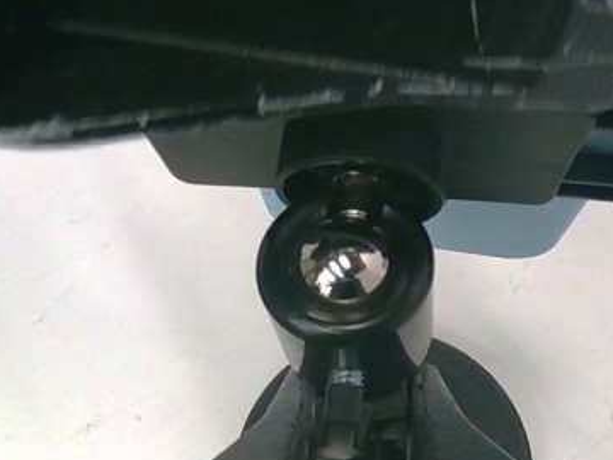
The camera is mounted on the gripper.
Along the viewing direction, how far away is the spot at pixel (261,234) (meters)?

roughly 0.309 meters

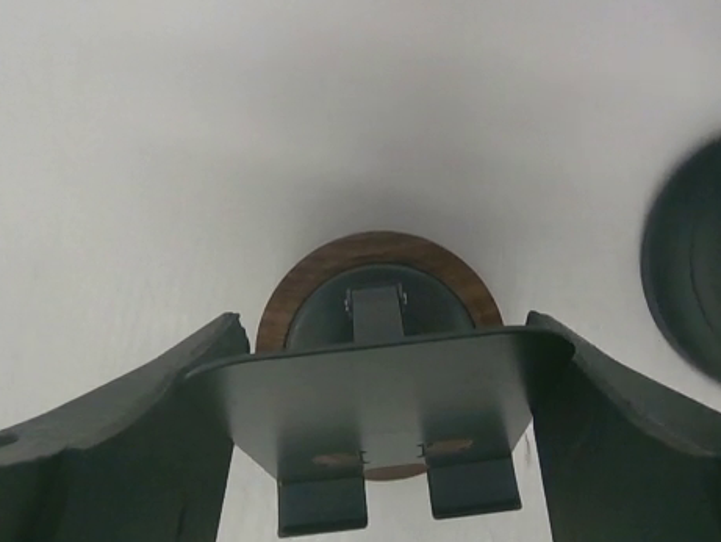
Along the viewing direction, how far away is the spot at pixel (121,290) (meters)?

roughly 0.263 meters

